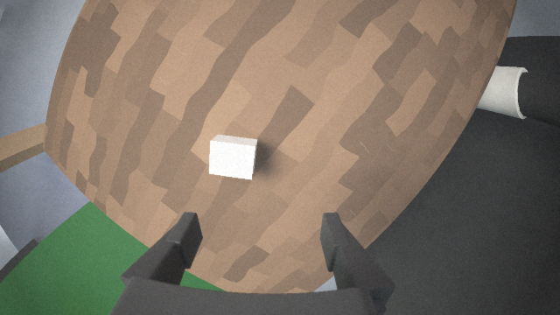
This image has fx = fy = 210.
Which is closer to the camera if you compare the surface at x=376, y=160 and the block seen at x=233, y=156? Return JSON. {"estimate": "block seen at x=233, y=156"}
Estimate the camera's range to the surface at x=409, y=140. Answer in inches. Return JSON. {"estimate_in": 8.5}
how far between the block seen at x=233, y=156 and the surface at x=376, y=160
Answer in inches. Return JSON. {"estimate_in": 6.1}
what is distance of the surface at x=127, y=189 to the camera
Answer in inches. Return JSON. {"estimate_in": 8.9}
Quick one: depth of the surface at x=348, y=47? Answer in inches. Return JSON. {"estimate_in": 7.2}
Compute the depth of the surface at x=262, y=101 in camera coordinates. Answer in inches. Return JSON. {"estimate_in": 7.9}
